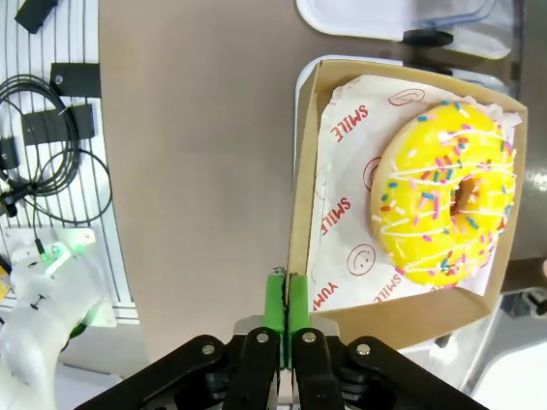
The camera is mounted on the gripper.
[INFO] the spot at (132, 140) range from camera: 41.7 cm
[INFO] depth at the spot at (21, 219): 58.4 cm
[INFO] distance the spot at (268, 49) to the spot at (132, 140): 20.3 cm
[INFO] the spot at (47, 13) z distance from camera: 45.9 cm
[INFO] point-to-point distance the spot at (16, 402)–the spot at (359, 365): 49.1 cm
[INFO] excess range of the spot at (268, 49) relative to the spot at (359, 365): 29.4 cm
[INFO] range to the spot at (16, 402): 32.8 cm
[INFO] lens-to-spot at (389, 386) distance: 8.8 cm
